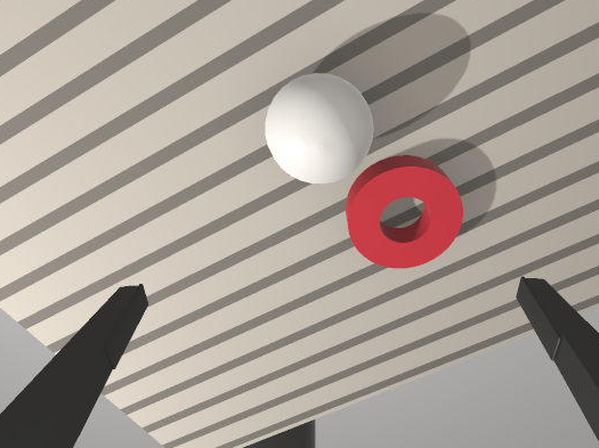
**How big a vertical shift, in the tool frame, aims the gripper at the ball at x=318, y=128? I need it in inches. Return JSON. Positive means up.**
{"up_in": 0.3}

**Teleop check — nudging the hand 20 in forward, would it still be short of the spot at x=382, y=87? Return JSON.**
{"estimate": false}

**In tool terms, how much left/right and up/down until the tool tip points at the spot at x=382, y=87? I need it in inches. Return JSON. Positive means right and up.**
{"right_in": 1.2, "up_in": 0.5}

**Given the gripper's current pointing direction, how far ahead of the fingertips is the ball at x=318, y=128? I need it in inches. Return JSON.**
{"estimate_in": 4.2}

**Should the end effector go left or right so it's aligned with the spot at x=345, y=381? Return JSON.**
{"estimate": "right"}

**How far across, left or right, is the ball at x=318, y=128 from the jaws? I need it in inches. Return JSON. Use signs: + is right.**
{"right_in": -0.2}

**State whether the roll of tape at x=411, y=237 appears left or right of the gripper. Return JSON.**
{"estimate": "right"}

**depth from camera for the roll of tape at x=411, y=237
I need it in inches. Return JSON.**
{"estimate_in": 11.1}

